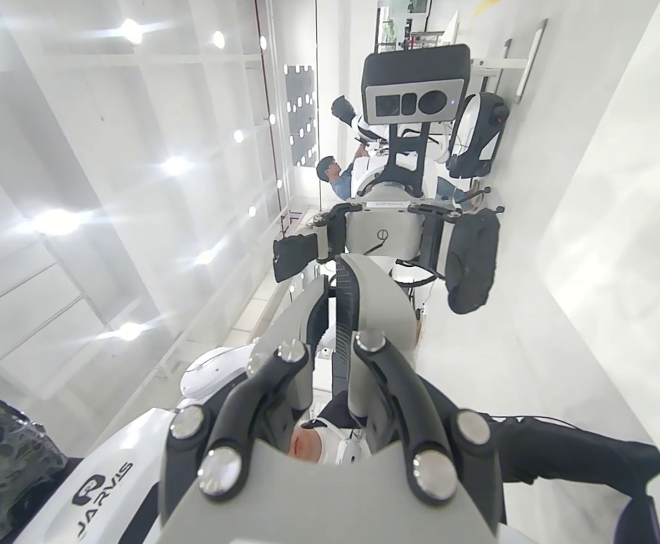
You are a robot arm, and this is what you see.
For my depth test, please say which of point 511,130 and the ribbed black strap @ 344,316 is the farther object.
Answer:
That's point 511,130.
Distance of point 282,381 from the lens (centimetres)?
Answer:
Close to 7.8 cm.
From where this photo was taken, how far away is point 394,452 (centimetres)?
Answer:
Roughly 6.3 cm from the viewpoint.
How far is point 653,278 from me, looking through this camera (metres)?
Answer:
I'd say 0.255 m.
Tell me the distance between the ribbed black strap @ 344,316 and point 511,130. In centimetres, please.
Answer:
About 284.8 cm, straight-line.
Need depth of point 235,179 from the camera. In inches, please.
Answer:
Looks like 208.0 in.
